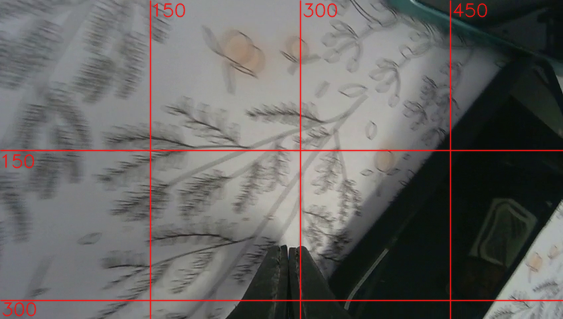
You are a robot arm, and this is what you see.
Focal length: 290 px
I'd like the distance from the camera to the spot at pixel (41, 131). approximately 0.071 m
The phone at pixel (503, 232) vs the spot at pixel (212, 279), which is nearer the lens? the spot at pixel (212, 279)
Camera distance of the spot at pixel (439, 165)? approximately 0.123 m
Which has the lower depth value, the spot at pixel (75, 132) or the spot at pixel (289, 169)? the spot at pixel (75, 132)
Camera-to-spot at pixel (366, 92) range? approximately 0.108 m
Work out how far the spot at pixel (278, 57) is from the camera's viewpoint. approximately 0.093 m
